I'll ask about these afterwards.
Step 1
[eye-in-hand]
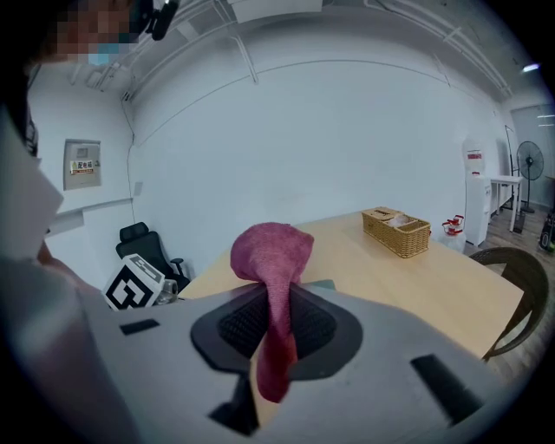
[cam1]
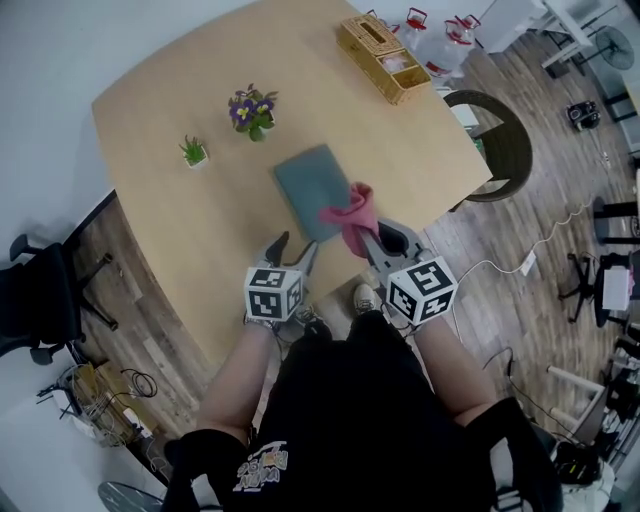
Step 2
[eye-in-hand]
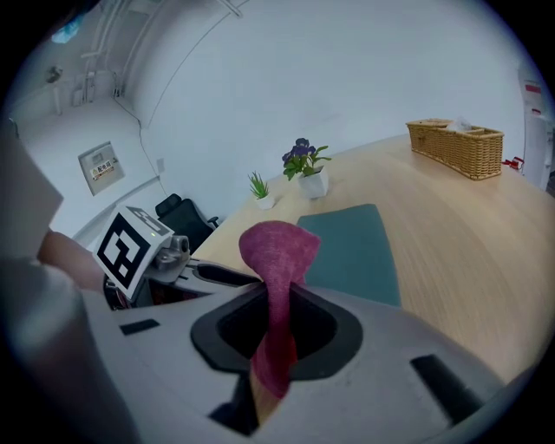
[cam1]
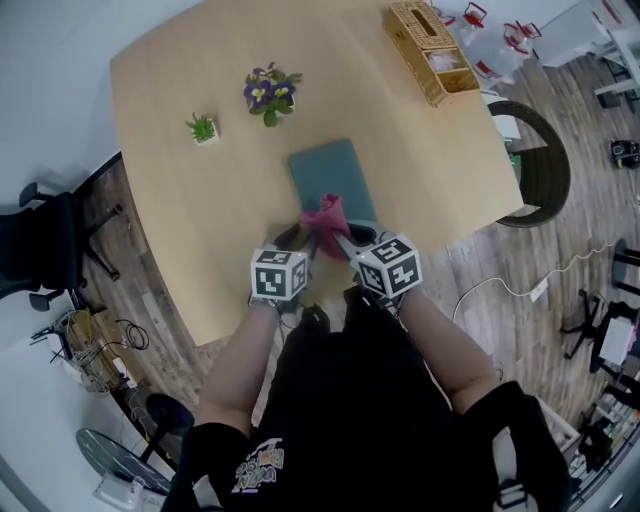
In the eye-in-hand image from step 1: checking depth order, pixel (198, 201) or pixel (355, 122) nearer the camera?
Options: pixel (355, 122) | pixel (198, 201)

pixel (355, 122)

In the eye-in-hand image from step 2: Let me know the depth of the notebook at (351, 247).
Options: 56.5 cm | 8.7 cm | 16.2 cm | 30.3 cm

16.2 cm

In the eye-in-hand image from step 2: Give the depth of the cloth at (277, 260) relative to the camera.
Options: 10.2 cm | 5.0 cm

10.2 cm

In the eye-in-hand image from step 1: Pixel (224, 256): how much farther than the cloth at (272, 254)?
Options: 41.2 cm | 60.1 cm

60.1 cm

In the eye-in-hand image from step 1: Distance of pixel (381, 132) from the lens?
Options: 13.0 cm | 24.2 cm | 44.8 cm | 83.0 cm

83.0 cm

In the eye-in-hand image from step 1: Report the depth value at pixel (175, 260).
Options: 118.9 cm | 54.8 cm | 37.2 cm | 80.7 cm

118.9 cm

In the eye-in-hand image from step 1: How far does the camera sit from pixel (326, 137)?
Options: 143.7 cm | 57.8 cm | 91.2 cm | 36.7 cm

91.2 cm

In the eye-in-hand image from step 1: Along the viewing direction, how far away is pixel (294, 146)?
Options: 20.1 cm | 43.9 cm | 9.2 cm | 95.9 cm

95.9 cm

